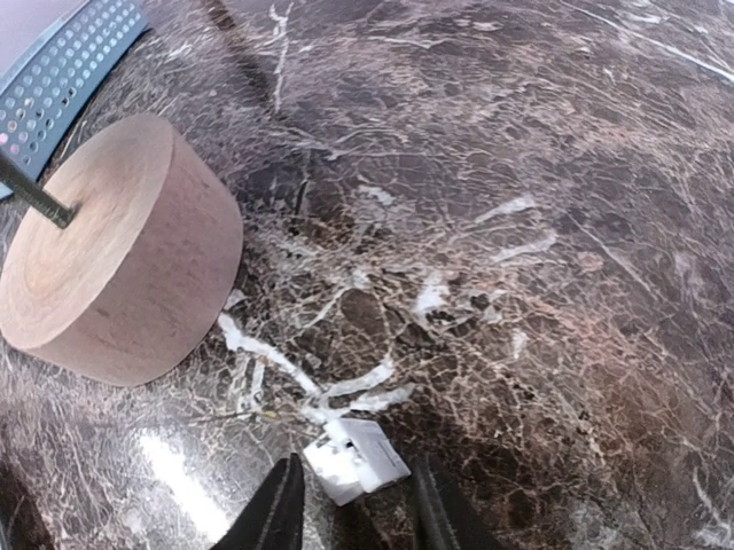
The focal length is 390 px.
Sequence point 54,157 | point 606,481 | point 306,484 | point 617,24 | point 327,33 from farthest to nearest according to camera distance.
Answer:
point 54,157, point 327,33, point 617,24, point 306,484, point 606,481

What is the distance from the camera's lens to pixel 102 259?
0.339 ft

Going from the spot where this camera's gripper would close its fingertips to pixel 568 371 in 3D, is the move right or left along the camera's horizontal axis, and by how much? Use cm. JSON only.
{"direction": "right", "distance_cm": 6.0}

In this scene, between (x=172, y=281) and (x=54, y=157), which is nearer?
(x=172, y=281)

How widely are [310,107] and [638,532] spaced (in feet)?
0.71

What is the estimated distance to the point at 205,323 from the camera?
0.449 ft

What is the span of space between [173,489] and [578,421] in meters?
0.13

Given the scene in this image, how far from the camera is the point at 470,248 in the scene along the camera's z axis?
0.410 feet

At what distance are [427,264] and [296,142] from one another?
0.09 m

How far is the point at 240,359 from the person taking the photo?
0.13 m

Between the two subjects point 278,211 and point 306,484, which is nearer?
point 306,484

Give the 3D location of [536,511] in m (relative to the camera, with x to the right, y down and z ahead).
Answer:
(0.048, 0.063, 0.084)

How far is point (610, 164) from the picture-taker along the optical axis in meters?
0.12

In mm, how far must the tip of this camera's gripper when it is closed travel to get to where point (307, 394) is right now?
33

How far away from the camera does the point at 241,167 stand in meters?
0.18

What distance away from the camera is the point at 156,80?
0.27 metres

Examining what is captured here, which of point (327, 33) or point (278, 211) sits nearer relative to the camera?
point (278, 211)

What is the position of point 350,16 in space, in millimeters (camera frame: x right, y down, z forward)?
(-4, -173, 223)

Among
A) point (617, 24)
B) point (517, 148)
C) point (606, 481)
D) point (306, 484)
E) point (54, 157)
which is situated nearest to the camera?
point (606, 481)

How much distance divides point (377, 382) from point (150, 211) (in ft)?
0.28

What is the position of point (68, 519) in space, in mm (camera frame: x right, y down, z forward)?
(-128, 108, 118)

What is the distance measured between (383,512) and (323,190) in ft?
0.39

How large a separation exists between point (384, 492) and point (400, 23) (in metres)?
0.24

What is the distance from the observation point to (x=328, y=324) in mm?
127

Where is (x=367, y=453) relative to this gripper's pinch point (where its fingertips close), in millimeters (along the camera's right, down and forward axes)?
(2, -8, -2)

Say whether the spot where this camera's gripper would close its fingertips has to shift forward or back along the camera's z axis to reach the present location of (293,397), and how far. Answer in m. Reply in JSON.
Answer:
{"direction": "forward", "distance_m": 0.026}

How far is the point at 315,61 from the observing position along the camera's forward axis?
0.20m
